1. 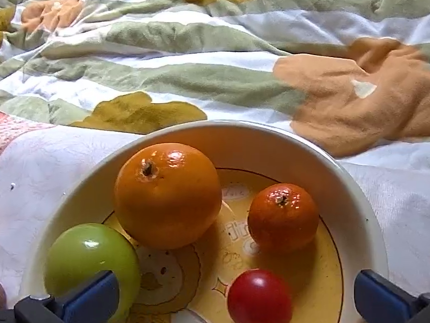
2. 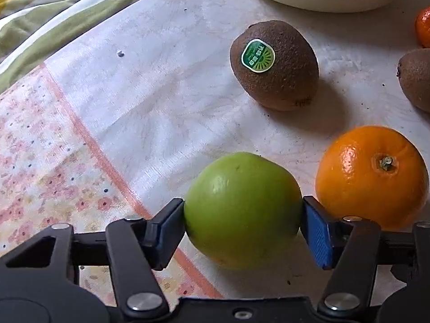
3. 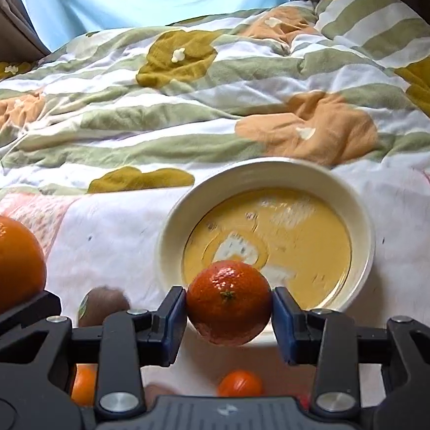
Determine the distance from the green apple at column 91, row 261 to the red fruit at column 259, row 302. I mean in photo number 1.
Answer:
3.1 inches.
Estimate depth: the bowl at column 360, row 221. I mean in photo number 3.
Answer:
12.3 inches.
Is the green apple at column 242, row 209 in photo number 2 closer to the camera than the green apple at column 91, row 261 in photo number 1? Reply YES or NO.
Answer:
YES.
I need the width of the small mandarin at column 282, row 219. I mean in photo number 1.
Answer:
1.5 inches.
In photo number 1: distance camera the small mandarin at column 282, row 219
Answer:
7.1 inches.
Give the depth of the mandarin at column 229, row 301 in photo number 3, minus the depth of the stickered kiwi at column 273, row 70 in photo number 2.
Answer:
-2.3 inches.
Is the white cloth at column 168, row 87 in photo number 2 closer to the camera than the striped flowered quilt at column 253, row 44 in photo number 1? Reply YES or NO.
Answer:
YES.
